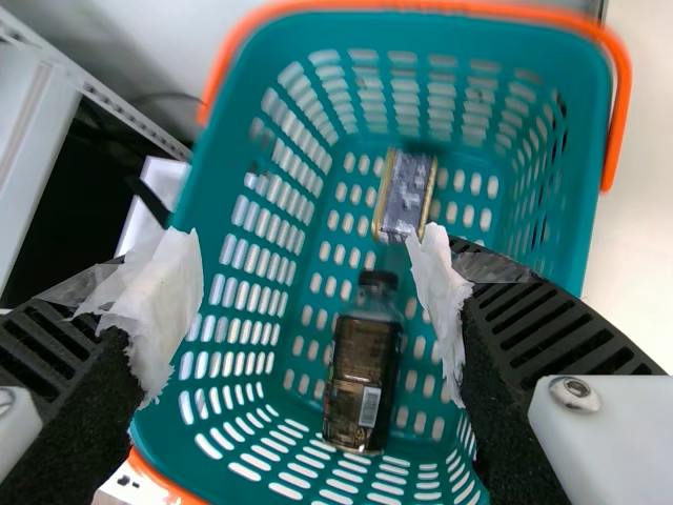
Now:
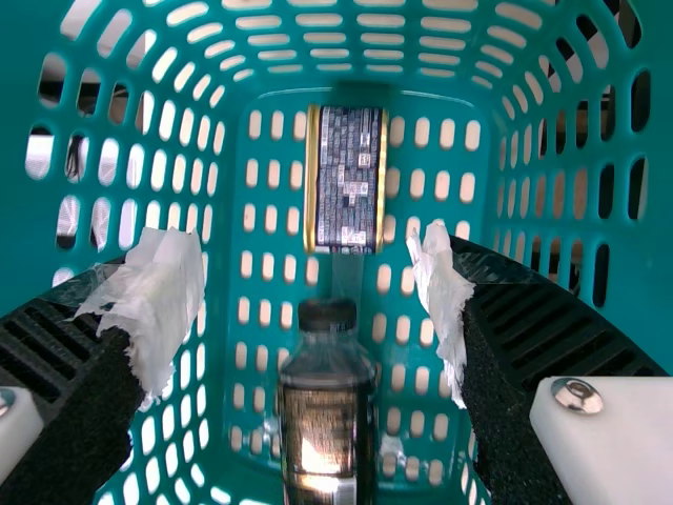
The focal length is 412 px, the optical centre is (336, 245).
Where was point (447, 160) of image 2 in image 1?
[473, 199]
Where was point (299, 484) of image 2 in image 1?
[339, 387]
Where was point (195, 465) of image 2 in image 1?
[258, 382]
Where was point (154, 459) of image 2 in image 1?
[242, 354]
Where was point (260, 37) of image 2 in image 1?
[369, 105]
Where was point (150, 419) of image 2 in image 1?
[248, 324]
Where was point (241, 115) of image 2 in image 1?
[341, 155]
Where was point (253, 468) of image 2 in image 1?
[297, 404]
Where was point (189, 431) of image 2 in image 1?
[263, 354]
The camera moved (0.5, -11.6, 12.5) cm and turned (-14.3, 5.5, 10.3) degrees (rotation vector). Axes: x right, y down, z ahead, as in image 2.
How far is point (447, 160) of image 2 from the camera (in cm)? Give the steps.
In image 1: (473, 199)
Lens distortion: small
With the camera's turn undone = (473, 199) rotated by (14.3, -5.5, -10.3) degrees = (418, 71)
Disparity in y = 71 - 160 = -89 px
Pixels from centre = 71 - 245 = -174 px
Depth = (focal length · move down - pixels from centre · move ahead) / disparity = (412 · (-11.6) - (-174) · 12.5) / (-89) = (-4779.2 - (-2175)) / (-89) = -2604.2 / (-89) = 29.3 cm
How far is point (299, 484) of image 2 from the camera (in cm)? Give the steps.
In image 1: (339, 387)
Lens distortion: small
With the camera's turn undone = (339, 387) rotated by (14.3, -5.5, -10.3) degrees = (315, 280)
Disparity in y = 280 - 484 = -204 px
Pixels from centre = 280 - 245 = 35 px
Depth = (focal length · move down - pixels from centre · move ahead) / disparity = (412 · (-11.6) - 35 · 12.5) / (-204) = (-4779.2 - 437.5) / (-204) = -5216.7 / (-204) = 25.6 cm
